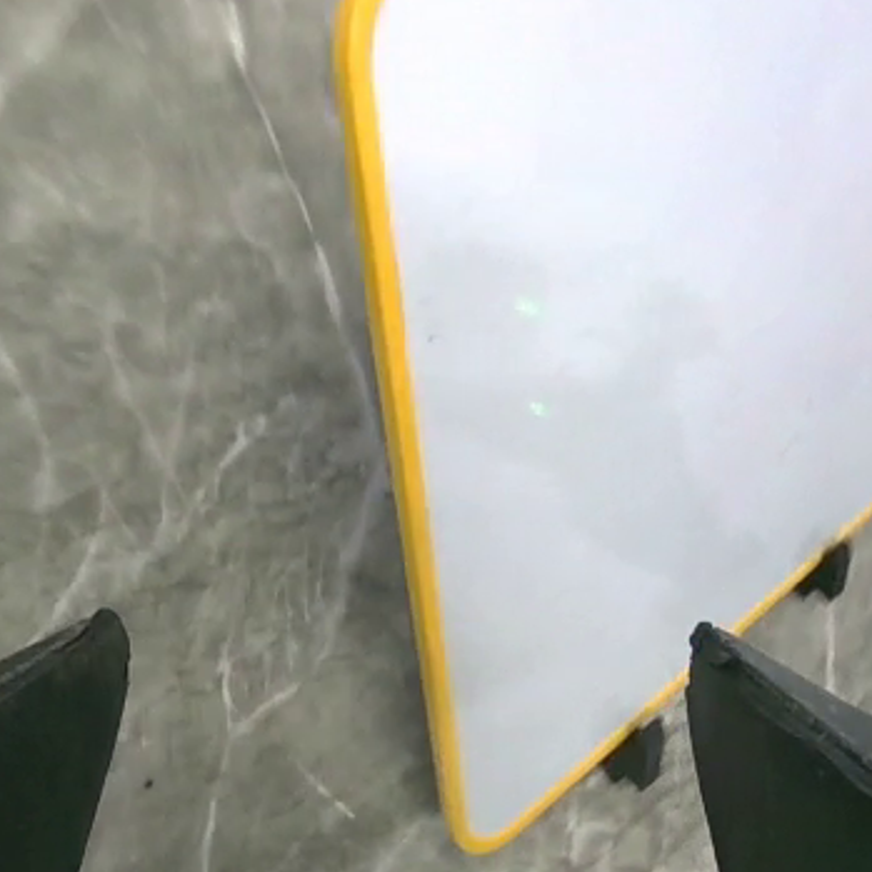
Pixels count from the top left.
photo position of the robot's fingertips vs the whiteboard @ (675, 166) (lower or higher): lower
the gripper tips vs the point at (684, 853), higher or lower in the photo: higher
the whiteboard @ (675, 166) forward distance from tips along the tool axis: 16.6 cm
